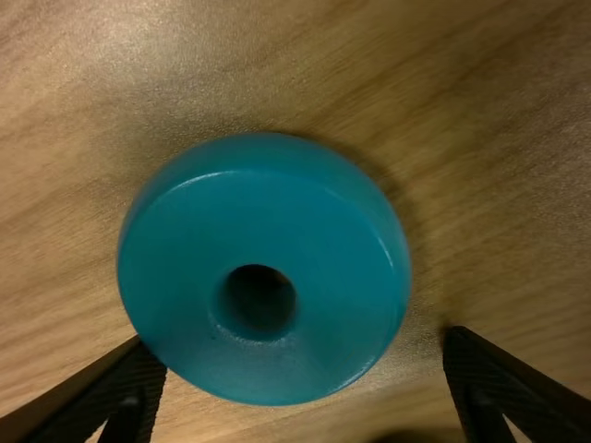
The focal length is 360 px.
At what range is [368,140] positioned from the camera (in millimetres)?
75

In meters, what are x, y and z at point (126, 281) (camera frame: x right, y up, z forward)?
(-0.034, -0.012, 0.071)

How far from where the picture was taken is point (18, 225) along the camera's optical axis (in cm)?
8.9

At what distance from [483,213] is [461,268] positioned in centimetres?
1.4

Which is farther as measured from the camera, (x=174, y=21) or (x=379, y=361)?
(x=379, y=361)

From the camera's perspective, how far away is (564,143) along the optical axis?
0.237 ft

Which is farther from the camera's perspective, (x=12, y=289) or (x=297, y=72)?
(x=12, y=289)

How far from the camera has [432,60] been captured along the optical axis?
6.8 cm

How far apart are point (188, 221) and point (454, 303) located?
0.219ft

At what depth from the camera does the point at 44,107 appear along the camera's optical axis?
77 millimetres

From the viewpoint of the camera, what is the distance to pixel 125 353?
7.1 cm

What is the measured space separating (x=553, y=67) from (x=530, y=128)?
0.011 metres

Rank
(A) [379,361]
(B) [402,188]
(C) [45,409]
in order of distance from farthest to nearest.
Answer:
1. (A) [379,361]
2. (B) [402,188]
3. (C) [45,409]

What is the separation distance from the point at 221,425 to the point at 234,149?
93 millimetres

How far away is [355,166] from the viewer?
0.071 metres

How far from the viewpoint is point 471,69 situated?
6.8cm

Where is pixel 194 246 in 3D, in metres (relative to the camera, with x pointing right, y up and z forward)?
(-0.019, -0.005, 0.067)

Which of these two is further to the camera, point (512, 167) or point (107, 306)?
point (107, 306)

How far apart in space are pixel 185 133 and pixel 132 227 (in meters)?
0.023

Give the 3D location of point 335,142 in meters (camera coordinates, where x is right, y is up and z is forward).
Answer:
(0.008, 0.016, 0.076)

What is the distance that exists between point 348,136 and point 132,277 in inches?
2.03

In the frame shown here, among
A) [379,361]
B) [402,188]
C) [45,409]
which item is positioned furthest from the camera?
[379,361]

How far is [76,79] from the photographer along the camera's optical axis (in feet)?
0.242
